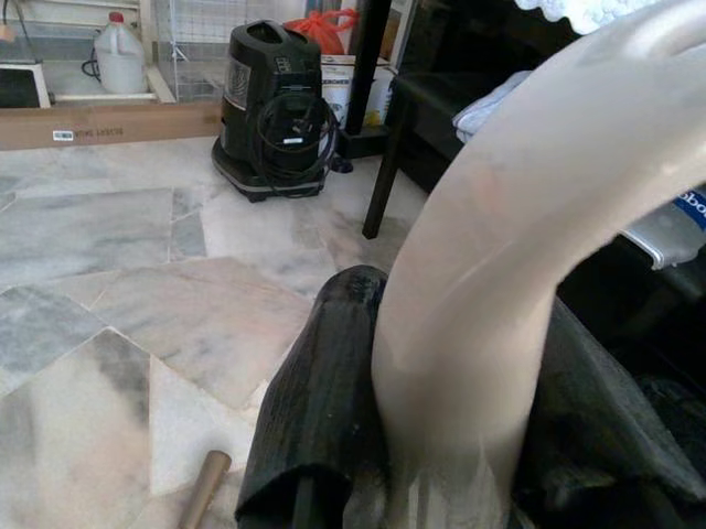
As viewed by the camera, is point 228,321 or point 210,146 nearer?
point 228,321

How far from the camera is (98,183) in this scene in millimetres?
1115

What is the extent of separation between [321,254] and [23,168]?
77.9cm

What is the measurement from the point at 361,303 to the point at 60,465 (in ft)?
2.62

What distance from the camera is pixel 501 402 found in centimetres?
5.6

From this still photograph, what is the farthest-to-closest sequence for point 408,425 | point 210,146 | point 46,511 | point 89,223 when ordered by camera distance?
point 210,146 > point 89,223 > point 46,511 > point 408,425

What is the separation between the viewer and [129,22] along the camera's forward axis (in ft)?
4.67

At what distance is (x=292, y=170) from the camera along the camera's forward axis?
1.15 meters

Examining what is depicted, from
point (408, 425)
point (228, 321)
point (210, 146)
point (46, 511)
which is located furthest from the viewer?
point (210, 146)

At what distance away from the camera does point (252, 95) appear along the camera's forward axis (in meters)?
1.07

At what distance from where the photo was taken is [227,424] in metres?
0.75

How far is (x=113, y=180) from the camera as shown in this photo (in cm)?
113.8

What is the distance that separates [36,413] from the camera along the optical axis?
70.2 centimetres

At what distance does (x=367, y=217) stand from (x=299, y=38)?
50.0 cm

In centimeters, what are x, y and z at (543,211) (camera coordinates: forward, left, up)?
(6.0, -2.6, 0.6)

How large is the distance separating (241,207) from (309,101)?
325 mm

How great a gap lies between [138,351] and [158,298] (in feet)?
0.41

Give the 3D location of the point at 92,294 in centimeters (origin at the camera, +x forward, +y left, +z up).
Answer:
(87.7, 52.3, -7.7)

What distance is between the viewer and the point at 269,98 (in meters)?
1.03

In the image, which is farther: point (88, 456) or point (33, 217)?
point (33, 217)

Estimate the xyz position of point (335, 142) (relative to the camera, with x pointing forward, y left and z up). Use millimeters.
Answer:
(1197, 49, 309)

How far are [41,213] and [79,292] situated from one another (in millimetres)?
272

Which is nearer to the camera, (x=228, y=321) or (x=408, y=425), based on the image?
(x=408, y=425)
